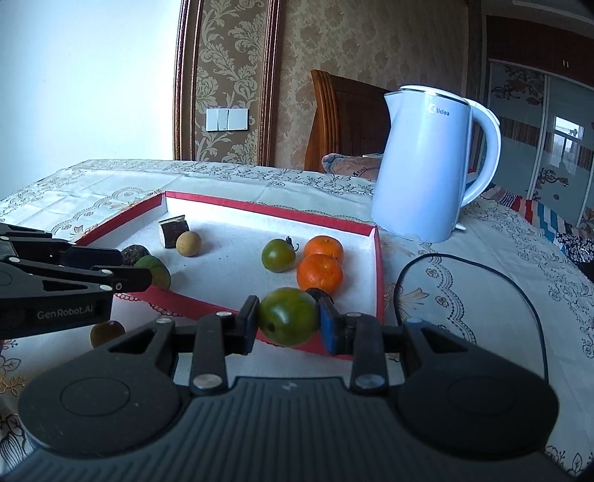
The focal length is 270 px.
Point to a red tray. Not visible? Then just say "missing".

378,281

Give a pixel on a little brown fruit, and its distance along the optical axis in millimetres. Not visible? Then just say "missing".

107,332, 171 mm

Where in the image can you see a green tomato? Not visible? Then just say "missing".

288,316

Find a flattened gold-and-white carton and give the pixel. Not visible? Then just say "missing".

missing

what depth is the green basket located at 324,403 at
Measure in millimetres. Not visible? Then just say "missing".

missing

